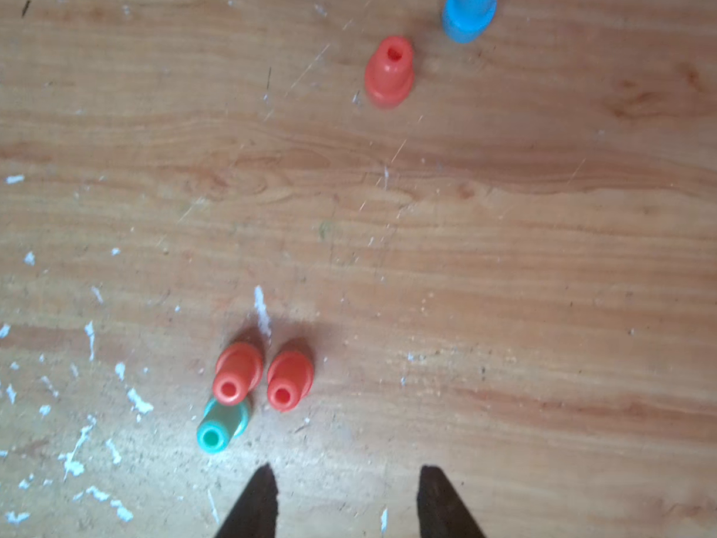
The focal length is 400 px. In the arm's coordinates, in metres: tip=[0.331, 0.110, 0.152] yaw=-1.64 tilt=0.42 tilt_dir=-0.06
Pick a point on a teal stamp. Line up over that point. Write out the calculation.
Teal stamp: at (221, 427)
Where the gripper would land: (352, 347)
Gap right in the image ≈ -0.067 m
Gap up in the image ≈ -0.032 m
Image right, in the arm's axes = (cos(yaw), sin(yaw)) = (cos(-1.64), sin(-1.64)) = (-0.069, -0.998)
Image up, in the arm's axes = (-sin(yaw), cos(yaw)) = (0.998, -0.069)
Move = gap right × image right + gap up × image up = -0.067 × (-0.069, -0.998) + (-0.032) × (0.998, -0.069) = (-0.027, 0.069) m
New position = tip + move = (0.331, 0.110) + (-0.027, 0.069) = (0.304, 0.179) m
Distance to move = √((-0.027)² + 0.069²) = 0.074 m
Already lined up (within 0.02 m)? 0.074 ≥ 0.02, so no
